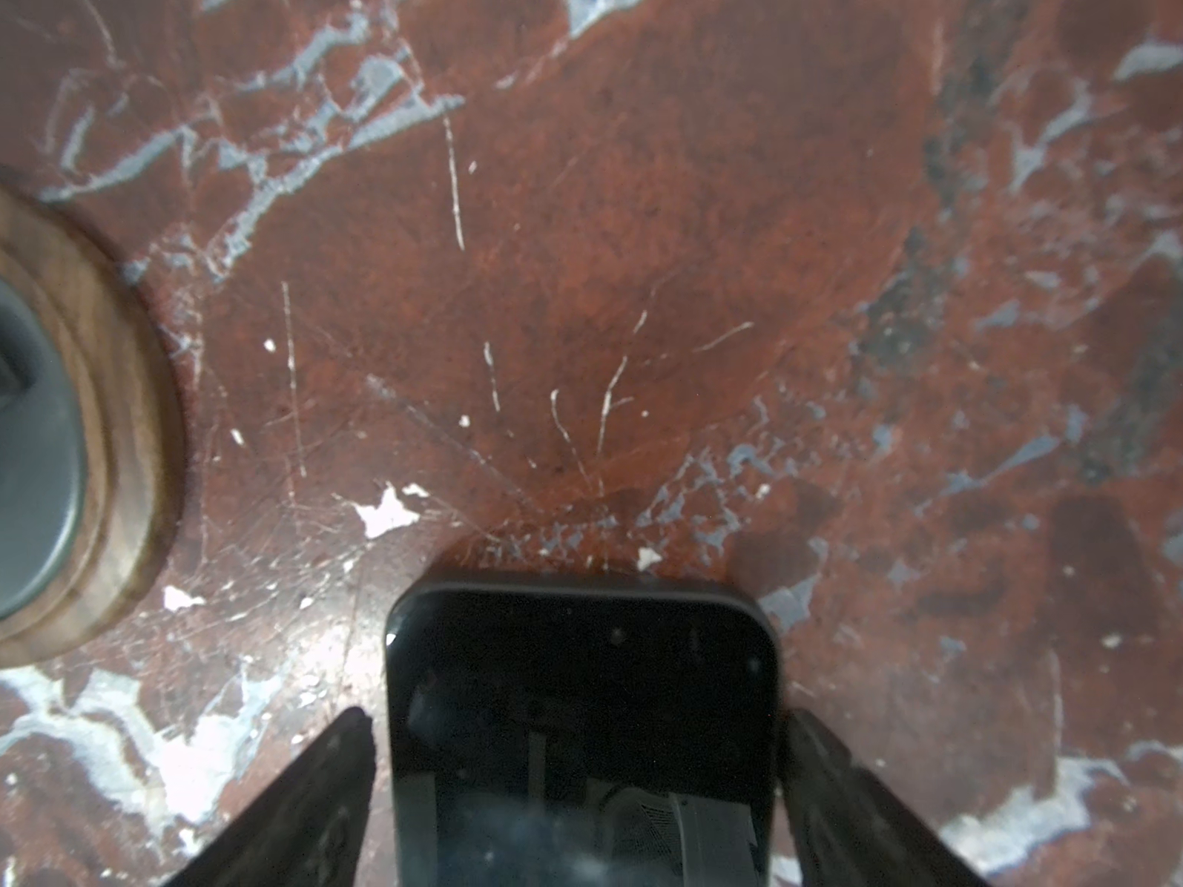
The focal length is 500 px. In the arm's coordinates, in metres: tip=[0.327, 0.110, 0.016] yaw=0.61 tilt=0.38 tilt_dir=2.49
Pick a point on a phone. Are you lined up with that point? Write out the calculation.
Phone: at (584, 706)
Spot straight below the gripper: (563, 732)
Error right in the picture ≈ 0.005 m
Error up in the picture ≈ 0.007 m
Picture right, in the arm's axes = (cos(yaw), sin(yaw)) = (cos(0.61), sin(0.61)) = (0.820, 0.573)
Picture up, in the arm's axes = (-sin(yaw), cos(yaw)) = (-0.573, 0.820)
Move = error right × picture right + error up × picture up = 0.005 × (0.820, 0.573) + 0.007 × (-0.573, 0.820) = (0.000, 0.009) m
New position = tip + move = (0.327, 0.110) + (0.000, 0.009) = (0.327, 0.119) m
Distance to move = √(0.000² + 0.009²) = 0.009 m
Lined up (within 0.02 m)? 0.009 < 0.02, so yes
